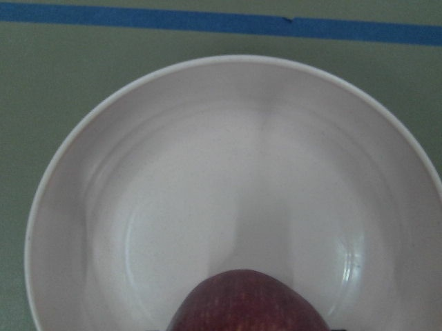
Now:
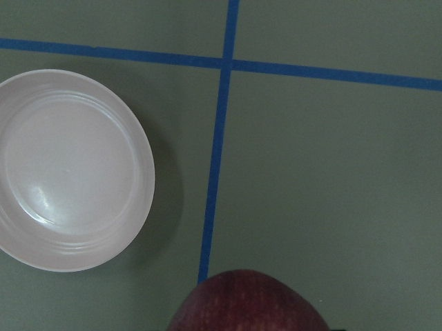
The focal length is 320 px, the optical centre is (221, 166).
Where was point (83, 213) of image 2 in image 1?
out of view
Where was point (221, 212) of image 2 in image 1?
out of view
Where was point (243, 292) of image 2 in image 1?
moved
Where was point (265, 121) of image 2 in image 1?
out of view
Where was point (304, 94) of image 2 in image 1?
out of view
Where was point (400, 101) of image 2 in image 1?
out of view
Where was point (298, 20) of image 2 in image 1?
out of view
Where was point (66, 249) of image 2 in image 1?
out of view
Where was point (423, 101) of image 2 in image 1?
out of view
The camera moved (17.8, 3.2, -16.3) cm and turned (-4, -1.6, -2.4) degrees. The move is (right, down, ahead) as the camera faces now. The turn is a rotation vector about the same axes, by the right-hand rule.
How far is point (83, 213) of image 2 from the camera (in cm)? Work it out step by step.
Match in image 1: out of view, so can't triangulate
Depth: about 33.9 cm
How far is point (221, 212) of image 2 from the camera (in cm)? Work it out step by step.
Match in image 1: out of view, so can't triangulate
Depth: about 33.8 cm
